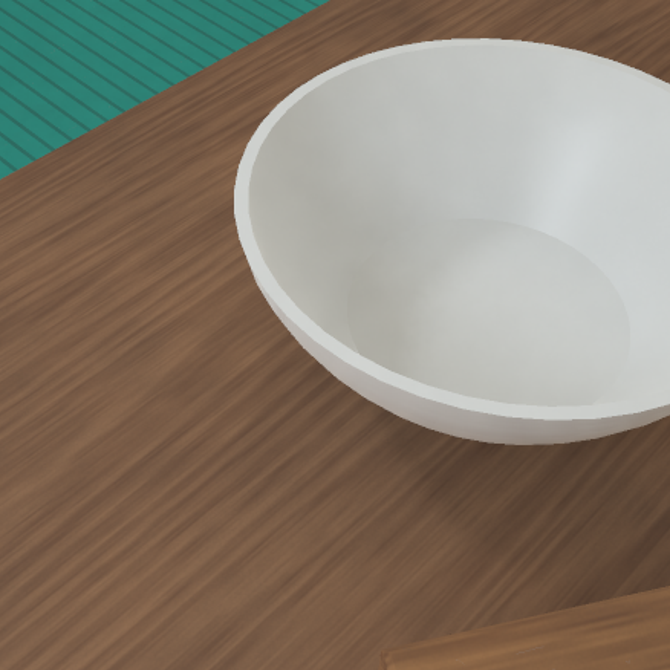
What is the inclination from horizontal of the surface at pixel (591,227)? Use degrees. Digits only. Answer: 50
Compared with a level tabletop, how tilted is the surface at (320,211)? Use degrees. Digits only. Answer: 54
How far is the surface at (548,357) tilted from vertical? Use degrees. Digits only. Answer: 90
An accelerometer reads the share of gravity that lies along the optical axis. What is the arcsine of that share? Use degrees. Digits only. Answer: 49
